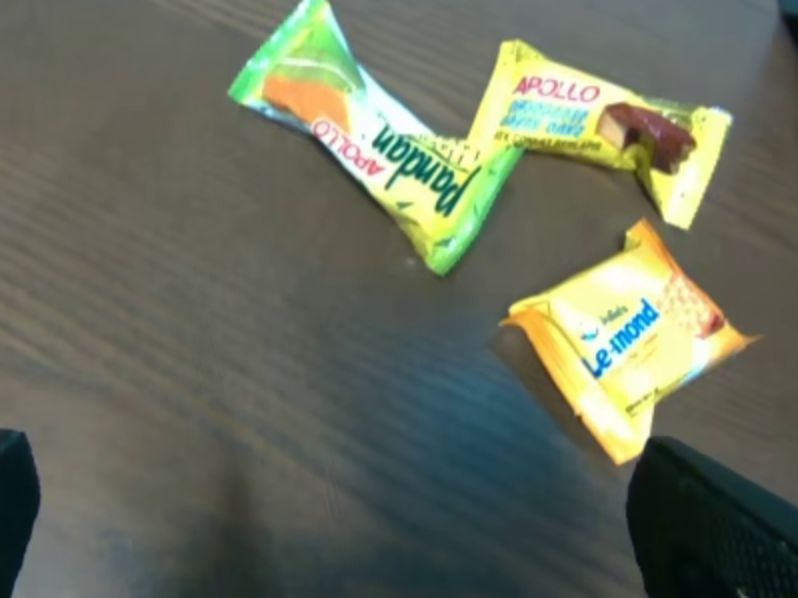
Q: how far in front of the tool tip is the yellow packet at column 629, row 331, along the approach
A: 0.112 m
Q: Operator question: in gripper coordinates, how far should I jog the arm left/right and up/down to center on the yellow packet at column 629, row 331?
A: Right: 0.101 m, down: 0.052 m
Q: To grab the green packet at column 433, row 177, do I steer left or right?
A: Right
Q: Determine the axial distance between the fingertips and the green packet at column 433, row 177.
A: 0.156 m
